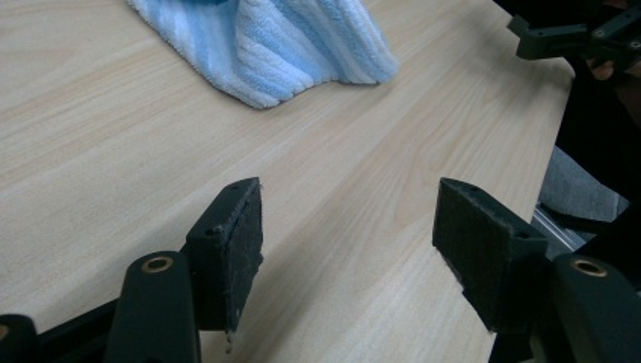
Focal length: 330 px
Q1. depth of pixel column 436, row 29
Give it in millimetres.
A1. About 301 millimetres.

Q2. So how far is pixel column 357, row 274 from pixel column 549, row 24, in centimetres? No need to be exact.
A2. About 39 centimetres.

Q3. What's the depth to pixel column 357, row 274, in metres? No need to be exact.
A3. About 0.15 metres.

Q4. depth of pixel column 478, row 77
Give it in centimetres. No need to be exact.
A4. About 28 centimetres.

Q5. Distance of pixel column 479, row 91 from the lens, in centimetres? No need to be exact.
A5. About 27 centimetres.

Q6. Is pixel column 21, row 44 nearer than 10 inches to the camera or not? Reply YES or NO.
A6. YES.

